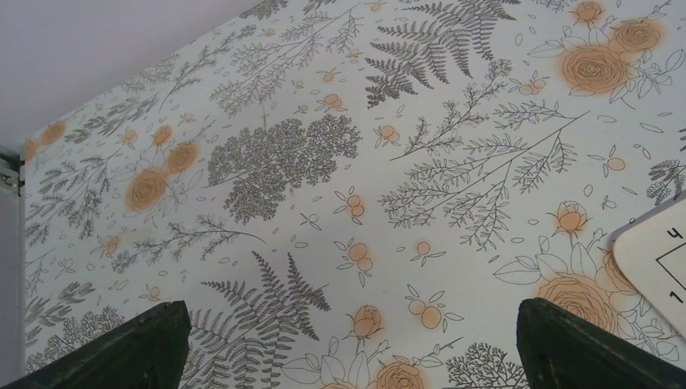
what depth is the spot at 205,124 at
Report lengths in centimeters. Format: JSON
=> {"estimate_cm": 31.5}
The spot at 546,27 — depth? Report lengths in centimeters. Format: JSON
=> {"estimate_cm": 27.2}
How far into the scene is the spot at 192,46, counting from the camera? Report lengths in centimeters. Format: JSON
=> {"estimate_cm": 36.6}
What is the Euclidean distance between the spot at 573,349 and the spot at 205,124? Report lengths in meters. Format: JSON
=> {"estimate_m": 0.314}
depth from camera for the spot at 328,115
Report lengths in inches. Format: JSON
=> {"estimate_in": 11.3}
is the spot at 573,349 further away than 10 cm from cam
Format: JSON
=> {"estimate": false}
